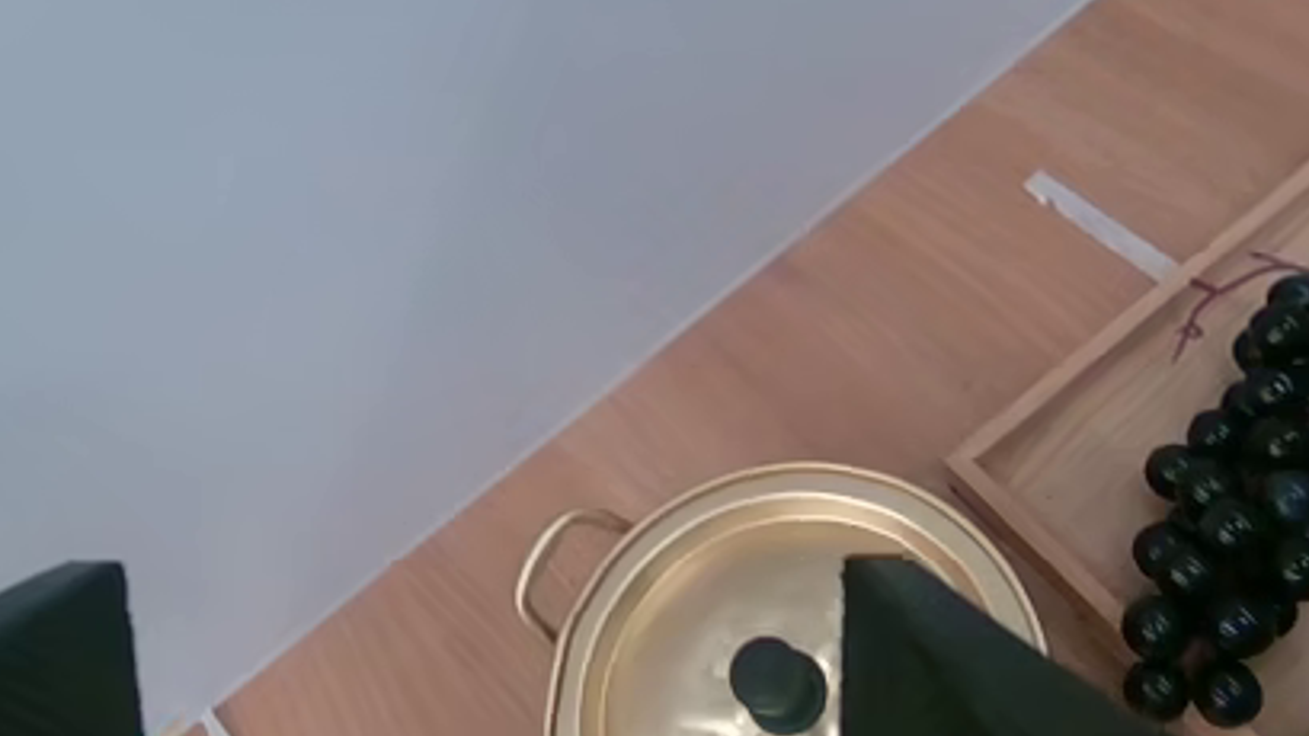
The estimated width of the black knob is 3 centimeters.
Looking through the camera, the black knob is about 38 centimeters away.
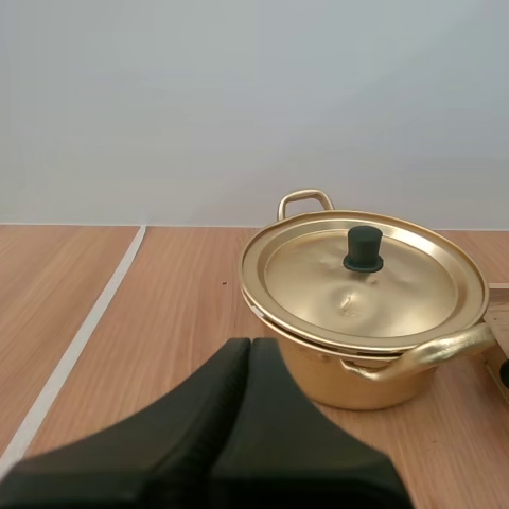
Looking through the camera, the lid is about 27 centimeters away.
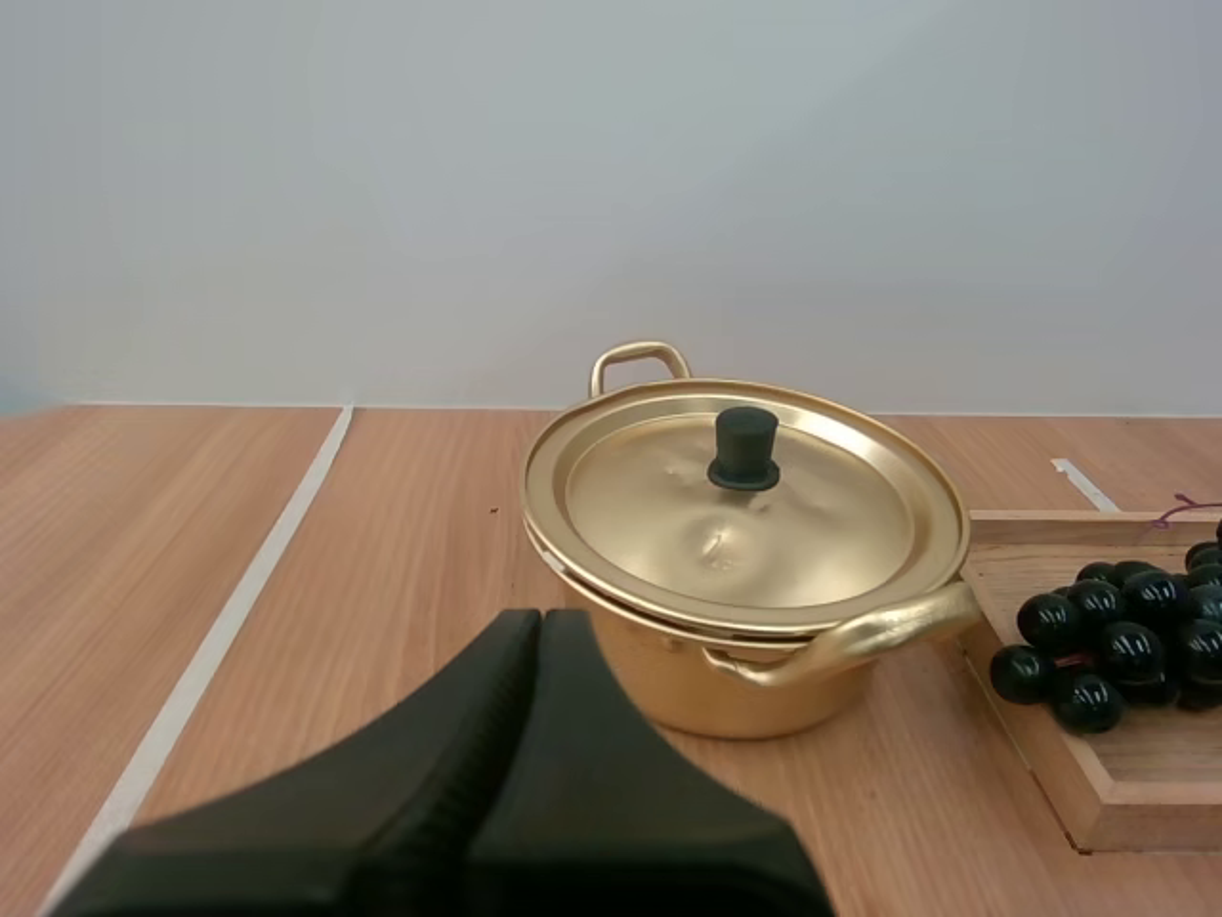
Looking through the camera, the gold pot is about 26 centimeters away.
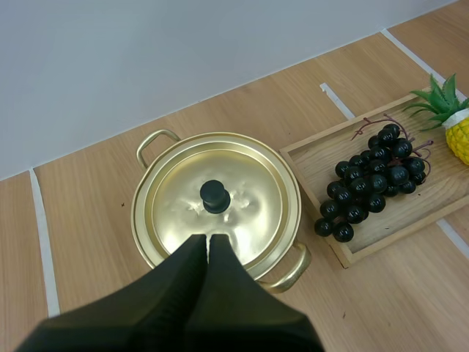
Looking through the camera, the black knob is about 26 centimeters away.
